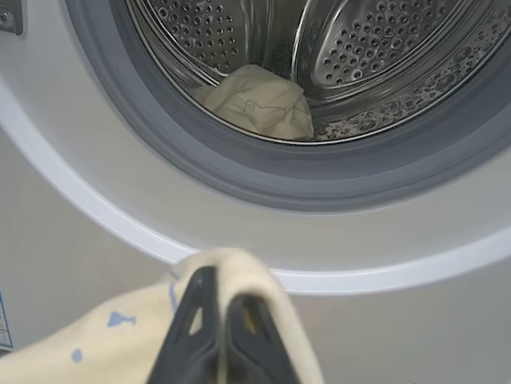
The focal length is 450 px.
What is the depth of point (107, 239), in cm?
37.2
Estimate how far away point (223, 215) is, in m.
0.371
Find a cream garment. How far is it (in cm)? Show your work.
Position in the image: (257, 101)
Opposite edges: (221, 83), (312, 126)
Apparent size = √((312 − 221)² + (126 − 83)²) = 101 px
Actual size ≈ 12.3 cm
Distance = focal length × actual size ÷ apparent size = 450 × 12.3 ÷ 101 = 54.8 cm
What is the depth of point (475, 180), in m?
0.327
